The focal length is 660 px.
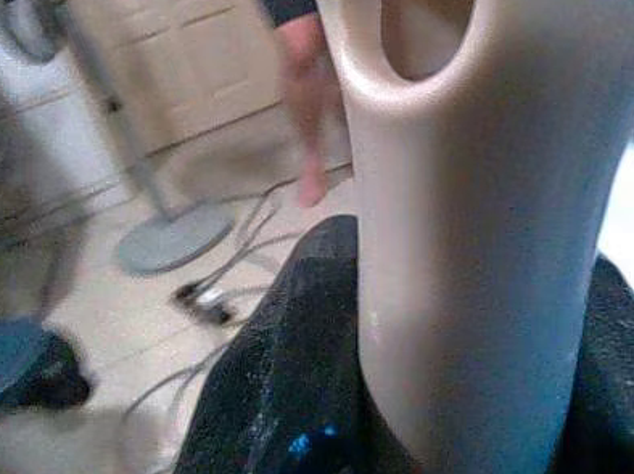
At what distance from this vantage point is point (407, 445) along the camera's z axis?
6.1cm

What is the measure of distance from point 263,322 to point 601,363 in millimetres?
33

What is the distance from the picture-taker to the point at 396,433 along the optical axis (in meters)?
0.061

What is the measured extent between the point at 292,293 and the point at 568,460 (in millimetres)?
32

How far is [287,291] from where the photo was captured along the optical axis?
0.069 meters

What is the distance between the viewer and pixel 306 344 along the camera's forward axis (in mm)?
63

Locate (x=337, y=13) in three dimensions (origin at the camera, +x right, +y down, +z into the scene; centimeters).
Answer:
(0.2, -2.1, 6.1)

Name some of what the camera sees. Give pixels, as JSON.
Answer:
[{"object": "broom handle", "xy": [506, 116]}]

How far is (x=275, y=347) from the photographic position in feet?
0.208

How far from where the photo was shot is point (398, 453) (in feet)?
0.204

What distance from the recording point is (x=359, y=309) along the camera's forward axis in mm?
63

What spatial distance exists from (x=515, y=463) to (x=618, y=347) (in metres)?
0.015

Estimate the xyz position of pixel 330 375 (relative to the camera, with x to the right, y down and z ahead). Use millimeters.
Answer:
(1, 12, 60)

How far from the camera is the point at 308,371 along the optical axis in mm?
60

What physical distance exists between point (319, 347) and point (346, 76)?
0.084 feet
